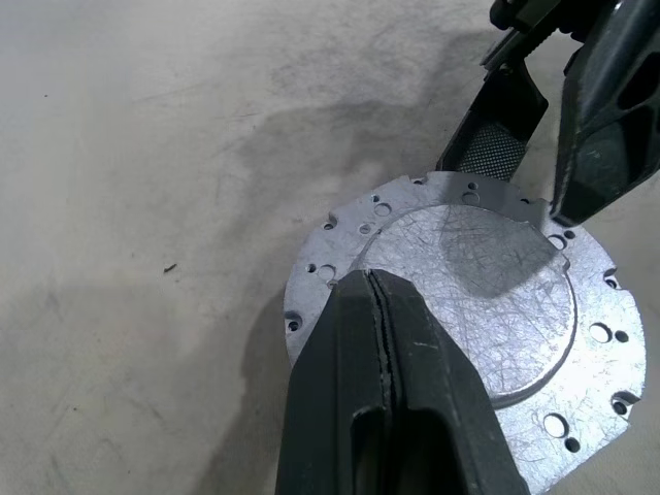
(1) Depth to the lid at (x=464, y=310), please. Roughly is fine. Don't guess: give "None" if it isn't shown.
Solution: 11 cm
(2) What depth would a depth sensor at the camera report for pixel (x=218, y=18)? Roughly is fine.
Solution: 24 cm
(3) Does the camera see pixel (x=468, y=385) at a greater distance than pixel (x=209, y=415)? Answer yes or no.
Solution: no
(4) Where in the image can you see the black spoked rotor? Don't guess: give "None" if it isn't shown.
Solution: None
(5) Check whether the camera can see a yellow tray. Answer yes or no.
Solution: no
